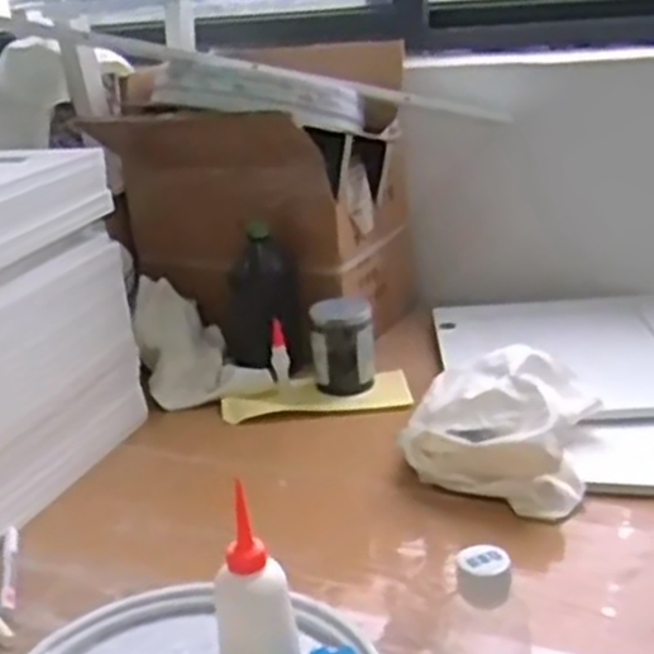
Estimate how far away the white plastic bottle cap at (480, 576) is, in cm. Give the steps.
Edge pixels: (483, 544), (483, 608)
Physical span ≈ 3.8 cm
Span in the image = 608 − 544 = 64 px
Focal length ≈ 980 px
Depth = focal length × physical span ÷ span in the image = 980 × 3.8 ÷ 64 = 58.2 cm
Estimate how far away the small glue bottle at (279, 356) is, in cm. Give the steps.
Edge pixels: (278, 318), (280, 386)
Physical span ≈ 8.7 cm
Span in the image = √((280 − 278)² + (386 − 318)²) = 68 px
Depth = focal length × physical span ÷ span in the image = 980 × 8.7 ÷ 68 = 125.4 cm
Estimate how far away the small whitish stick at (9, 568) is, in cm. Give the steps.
Edge pixels: (11, 525), (6, 612)
Physical span ≈ 8.4 cm
Span in the image = √((11 − 6)² + (612 − 525)²) = 87 px
Depth = focal length × physical span ÷ span in the image = 980 × 8.4 ÷ 87 = 94.6 cm
